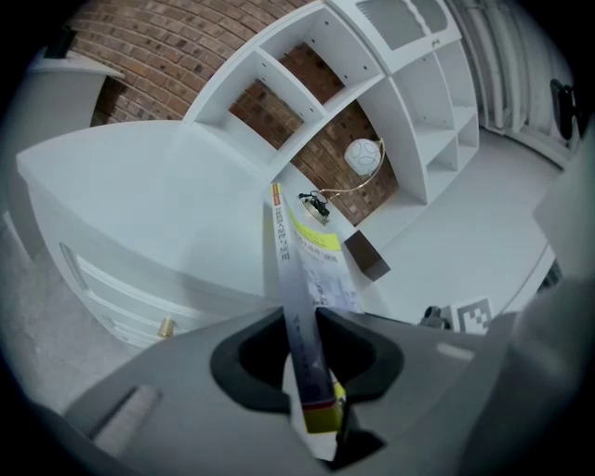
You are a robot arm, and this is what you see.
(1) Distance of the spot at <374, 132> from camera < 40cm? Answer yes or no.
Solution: no
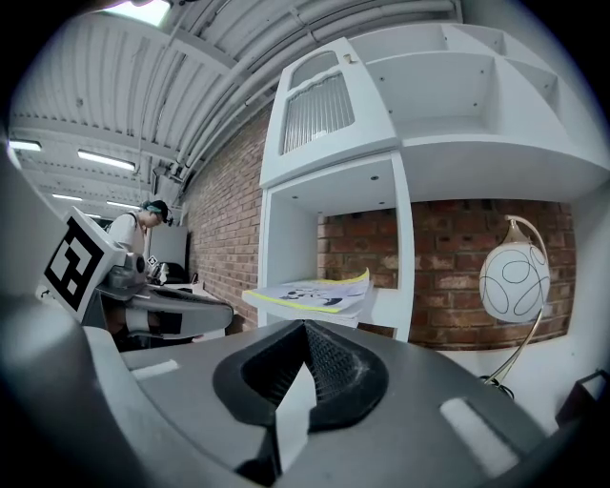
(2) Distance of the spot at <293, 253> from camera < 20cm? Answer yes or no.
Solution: no
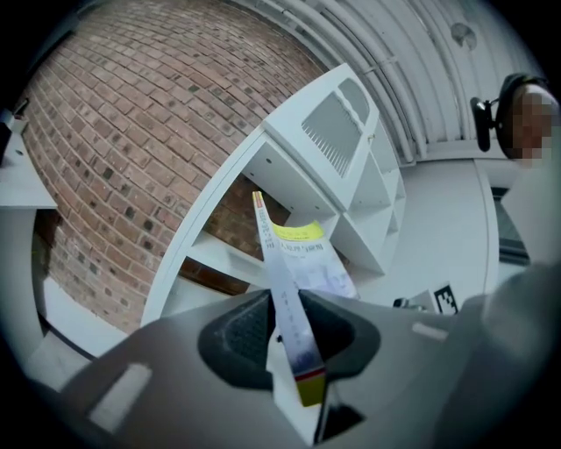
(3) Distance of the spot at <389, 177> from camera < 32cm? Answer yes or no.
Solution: no
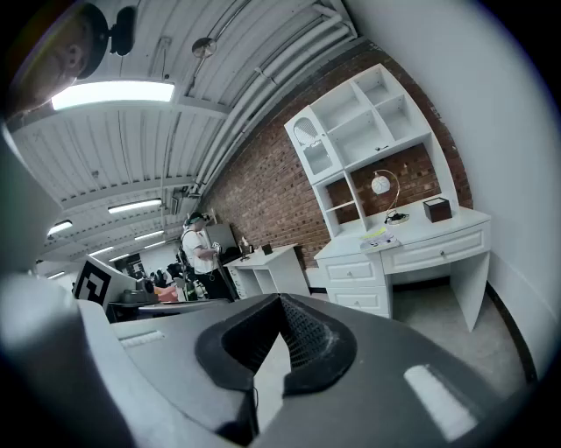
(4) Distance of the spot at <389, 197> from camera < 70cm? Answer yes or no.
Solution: no
